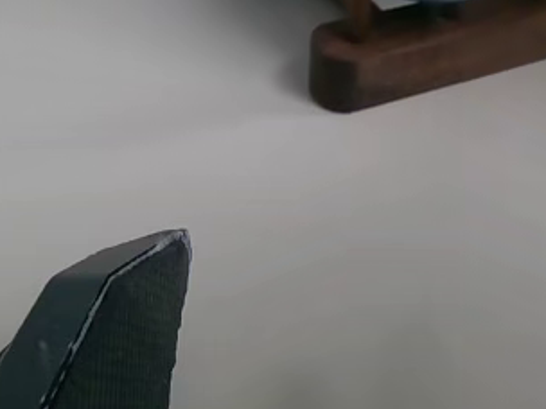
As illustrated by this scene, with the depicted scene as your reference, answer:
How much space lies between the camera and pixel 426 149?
205 millimetres

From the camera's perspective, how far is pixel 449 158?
20.2 cm

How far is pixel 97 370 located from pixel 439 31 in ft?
0.587

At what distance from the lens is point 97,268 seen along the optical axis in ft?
0.267

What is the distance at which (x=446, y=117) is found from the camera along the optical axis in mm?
217

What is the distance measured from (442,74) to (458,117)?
0.016 m

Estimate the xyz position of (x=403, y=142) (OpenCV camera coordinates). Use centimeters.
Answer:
(3.9, -1.8, 20.8)

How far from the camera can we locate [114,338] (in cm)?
7.6

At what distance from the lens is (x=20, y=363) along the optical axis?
0.221ft

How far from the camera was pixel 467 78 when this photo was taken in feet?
0.755

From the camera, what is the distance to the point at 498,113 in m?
0.219

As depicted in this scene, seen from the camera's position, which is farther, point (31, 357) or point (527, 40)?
point (527, 40)

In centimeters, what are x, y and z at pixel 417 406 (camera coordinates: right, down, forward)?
(2.8, 4.0, 13.7)

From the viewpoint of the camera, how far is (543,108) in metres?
0.220

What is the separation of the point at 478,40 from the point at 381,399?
0.134m

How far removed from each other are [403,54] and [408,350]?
0.102m

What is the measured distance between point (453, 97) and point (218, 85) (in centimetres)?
7.5

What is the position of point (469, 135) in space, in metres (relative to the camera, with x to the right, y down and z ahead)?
(0.060, -0.021, 0.210)
